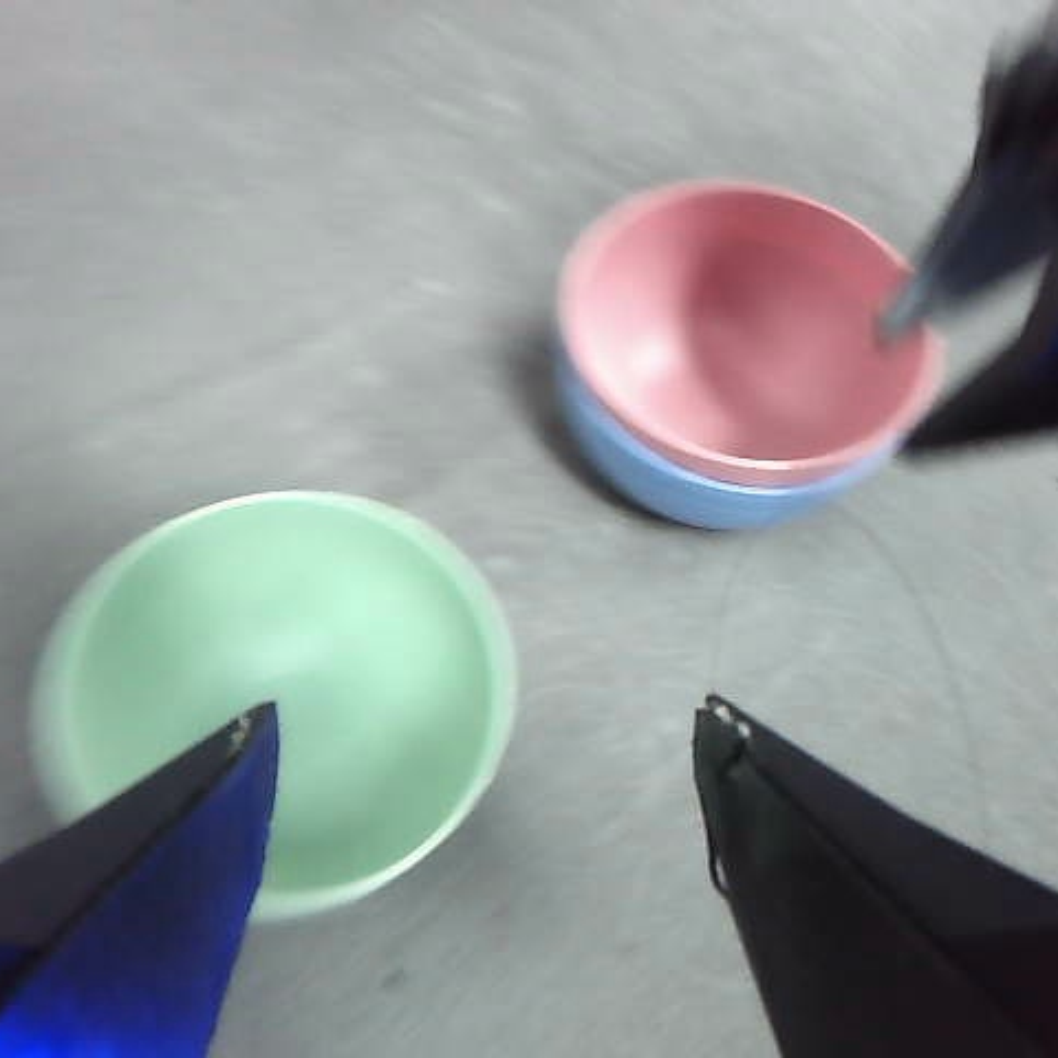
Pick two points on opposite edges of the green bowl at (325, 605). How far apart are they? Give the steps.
Physical size ≈ 15.4 cm
Edge pixels: (81, 589), (480, 791)
Size in the image = √((480 - 81)² + (791 - 589)²) = 447 px
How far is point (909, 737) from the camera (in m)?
0.421
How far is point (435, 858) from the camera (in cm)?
38.2
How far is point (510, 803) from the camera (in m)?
0.395
